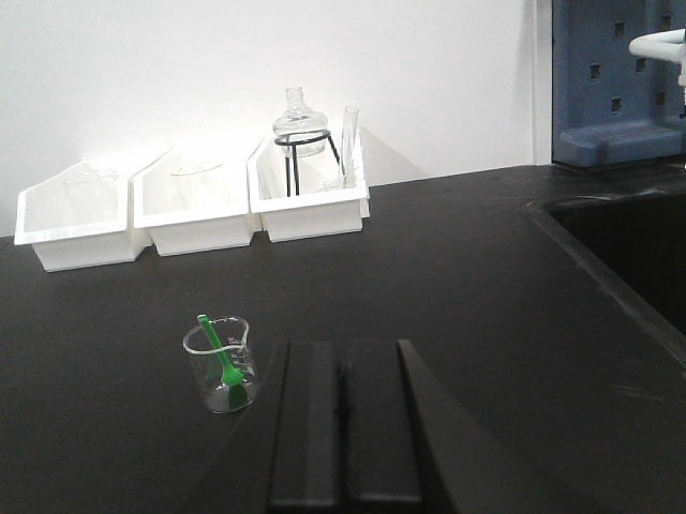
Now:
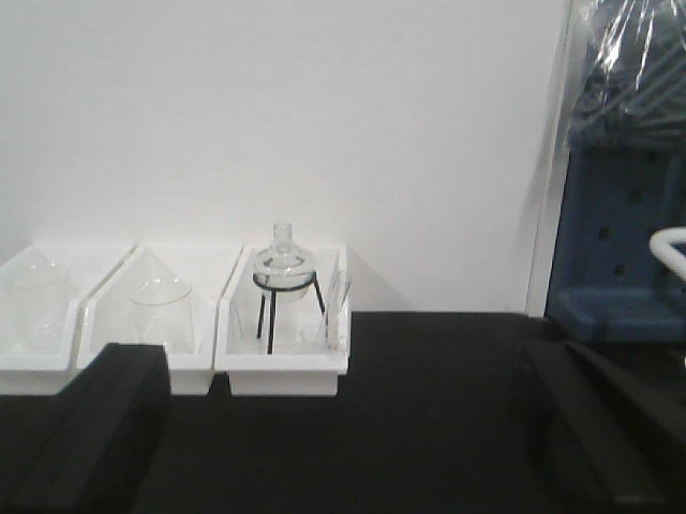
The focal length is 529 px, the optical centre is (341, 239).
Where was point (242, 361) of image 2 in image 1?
[275, 203]
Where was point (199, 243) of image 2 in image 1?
[225, 140]
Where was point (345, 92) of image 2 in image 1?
out of view
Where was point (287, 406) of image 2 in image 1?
[320, 242]
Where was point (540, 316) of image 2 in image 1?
[548, 163]
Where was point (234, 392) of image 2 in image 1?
[272, 238]
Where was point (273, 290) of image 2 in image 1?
[293, 145]
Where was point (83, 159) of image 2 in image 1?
[113, 72]
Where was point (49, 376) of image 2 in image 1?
[112, 244]
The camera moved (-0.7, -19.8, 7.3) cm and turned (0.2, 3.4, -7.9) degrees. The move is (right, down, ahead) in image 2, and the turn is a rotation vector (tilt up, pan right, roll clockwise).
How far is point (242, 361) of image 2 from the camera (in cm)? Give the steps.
Match in image 1: (275, 203)
Lens distortion: small
Without the rotation = (275, 203) rotated by (-0.2, -3.4, 7.9) degrees = (248, 194)
Parallax in y = 194 - 361 = -167 px
Pixels from centre = 194 - 239 = -45 px
Depth = (focal length · move down - pixels from centre · move ahead) / parallax = (529 · (-19.8) - (-45) · 7.3) / (-167) = (-10474.2 - (-328.5)) / (-167) = -10145.7 / (-167) = 60.8 cm
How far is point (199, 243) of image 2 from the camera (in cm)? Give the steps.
Match in image 1: (225, 140)
Lens distortion: small
Without the rotation = (225, 140) rotated by (-0.2, -3.4, 7.9) degrees = (207, 123)
Parallax in y = 123 - 243 = -120 px
Pixels from centre = 123 - 239 = -116 px
Depth = (focal length · move down - pixels from centre · move ahead) / parallax = (529 · (-19.8) - (-116) · 7.3) / (-120) = (-10474.2 - (-846.8)) / (-120) = -9627.4 / (-120) = 80.2 cm
